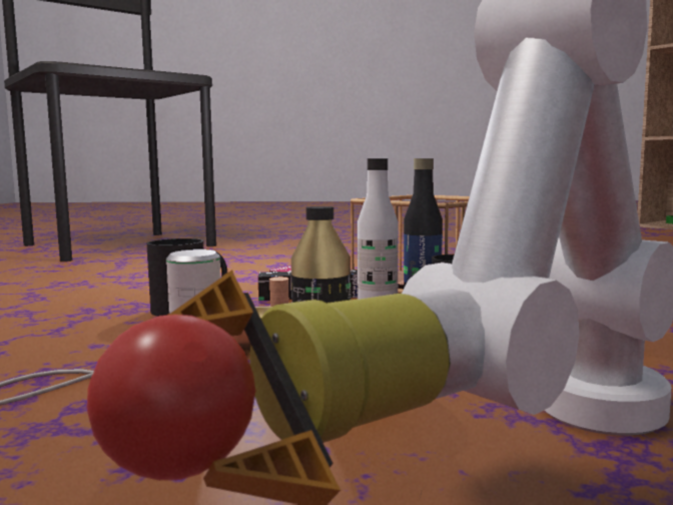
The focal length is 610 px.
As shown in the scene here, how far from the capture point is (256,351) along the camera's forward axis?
12.26 inches

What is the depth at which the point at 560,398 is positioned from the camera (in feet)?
1.70

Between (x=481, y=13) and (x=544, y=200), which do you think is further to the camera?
(x=481, y=13)

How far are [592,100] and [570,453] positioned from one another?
267mm

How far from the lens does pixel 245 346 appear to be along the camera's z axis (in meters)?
0.73

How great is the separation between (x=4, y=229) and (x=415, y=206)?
1.84 metres

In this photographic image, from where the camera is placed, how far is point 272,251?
5.157ft

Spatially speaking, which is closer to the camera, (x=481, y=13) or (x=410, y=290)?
(x=410, y=290)

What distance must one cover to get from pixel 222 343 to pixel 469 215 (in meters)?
0.21

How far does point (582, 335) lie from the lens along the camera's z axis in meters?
0.52

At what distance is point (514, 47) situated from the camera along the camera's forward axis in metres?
0.42

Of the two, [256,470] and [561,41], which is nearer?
[256,470]

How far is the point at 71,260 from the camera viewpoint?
1.46m

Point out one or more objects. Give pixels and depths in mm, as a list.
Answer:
- bottle [377,236]: 868 mm

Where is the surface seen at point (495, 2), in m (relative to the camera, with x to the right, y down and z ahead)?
(0.114, -0.180, 0.434)

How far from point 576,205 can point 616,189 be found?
3.1cm

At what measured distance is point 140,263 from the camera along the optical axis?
4.663 ft

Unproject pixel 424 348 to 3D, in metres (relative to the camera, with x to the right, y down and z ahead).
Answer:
(0.046, 0.051, 0.319)
